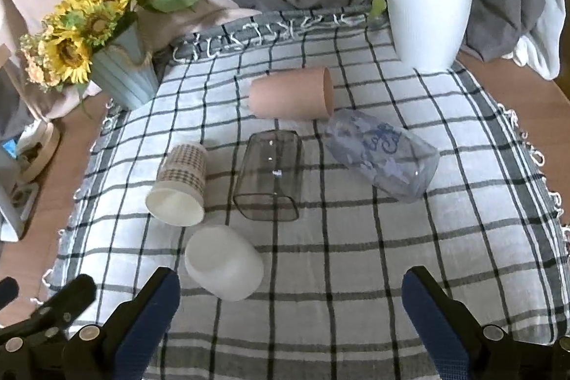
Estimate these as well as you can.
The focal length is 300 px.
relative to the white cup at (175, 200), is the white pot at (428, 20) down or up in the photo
up

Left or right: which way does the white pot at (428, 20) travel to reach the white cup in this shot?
left

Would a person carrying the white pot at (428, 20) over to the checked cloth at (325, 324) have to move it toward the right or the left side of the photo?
left

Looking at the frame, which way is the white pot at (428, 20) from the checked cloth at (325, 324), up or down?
up

